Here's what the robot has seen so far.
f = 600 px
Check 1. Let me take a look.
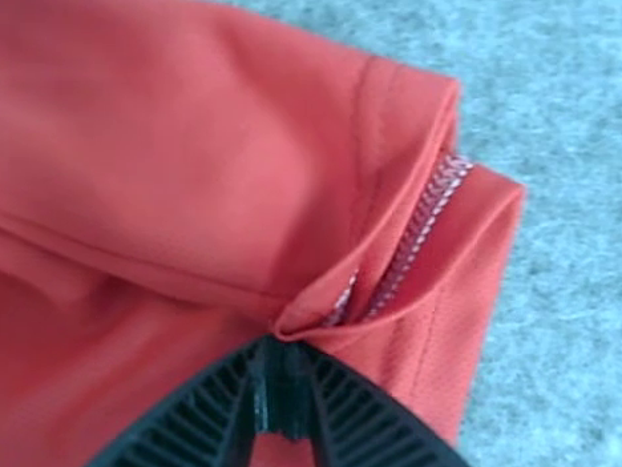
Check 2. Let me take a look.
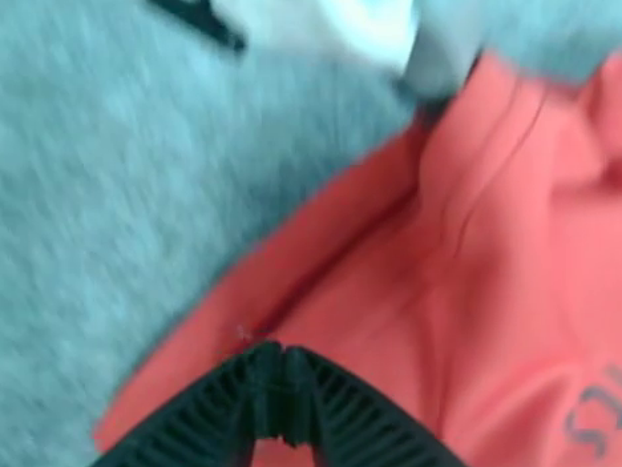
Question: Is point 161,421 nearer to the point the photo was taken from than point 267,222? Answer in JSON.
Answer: {"estimate": true}

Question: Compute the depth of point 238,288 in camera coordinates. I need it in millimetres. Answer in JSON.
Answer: {"estimate_mm": 178}

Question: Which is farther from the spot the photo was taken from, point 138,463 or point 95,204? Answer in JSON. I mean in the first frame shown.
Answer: {"estimate": "point 95,204"}

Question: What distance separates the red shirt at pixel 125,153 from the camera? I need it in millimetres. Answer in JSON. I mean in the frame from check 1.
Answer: {"estimate_mm": 129}

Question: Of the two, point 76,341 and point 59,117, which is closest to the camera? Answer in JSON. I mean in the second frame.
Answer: {"estimate": "point 76,341"}

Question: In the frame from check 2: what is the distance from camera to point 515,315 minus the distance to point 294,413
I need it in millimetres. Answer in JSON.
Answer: {"estimate_mm": 31}

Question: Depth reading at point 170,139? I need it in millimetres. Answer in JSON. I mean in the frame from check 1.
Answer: {"estimate_mm": 129}

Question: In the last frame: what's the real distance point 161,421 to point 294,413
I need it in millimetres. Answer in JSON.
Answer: {"estimate_mm": 25}

